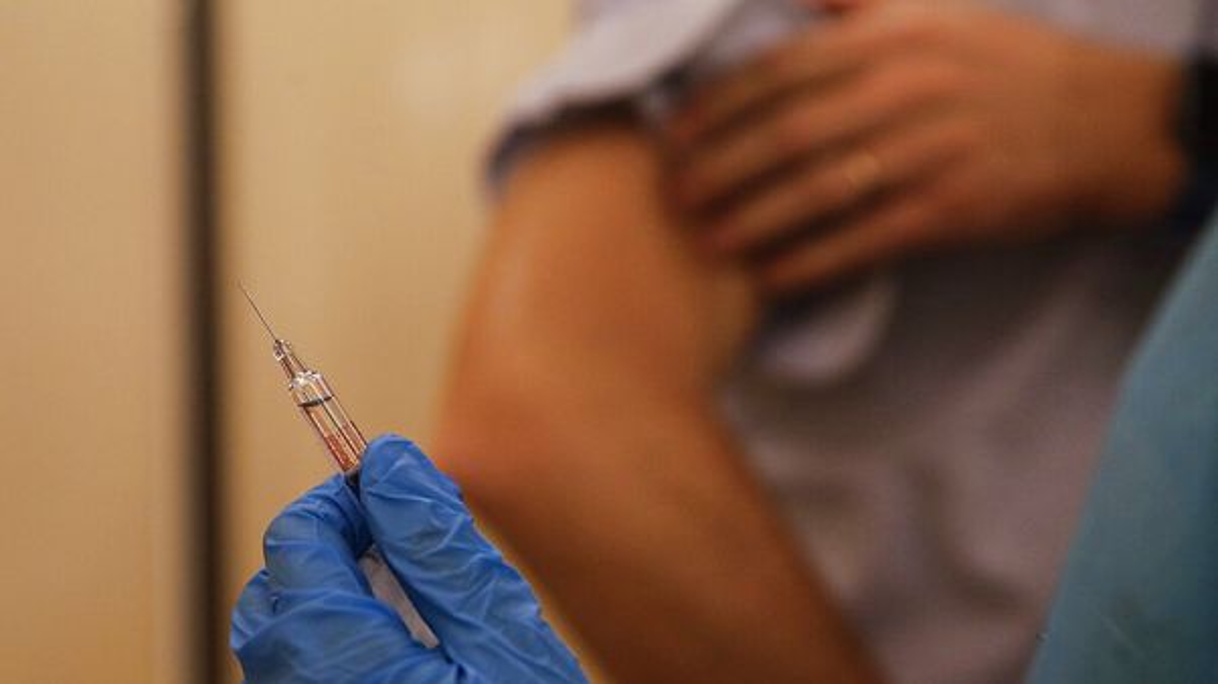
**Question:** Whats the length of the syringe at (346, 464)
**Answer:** 101 millimeters

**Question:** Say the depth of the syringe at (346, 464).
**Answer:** 459 millimeters

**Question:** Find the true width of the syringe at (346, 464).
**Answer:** 9 millimeters

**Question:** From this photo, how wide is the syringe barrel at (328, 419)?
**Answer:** 9 millimeters

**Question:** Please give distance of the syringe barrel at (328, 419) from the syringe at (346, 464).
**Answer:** 12 millimeters

